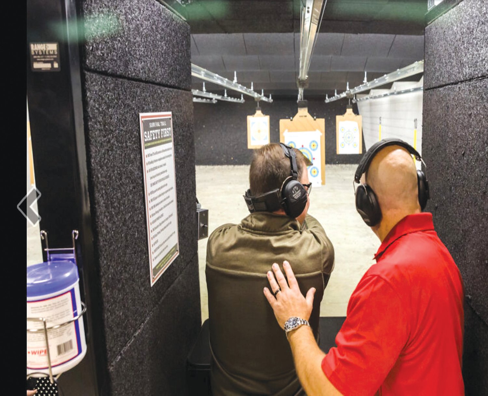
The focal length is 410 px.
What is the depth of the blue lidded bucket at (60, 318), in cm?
76.8
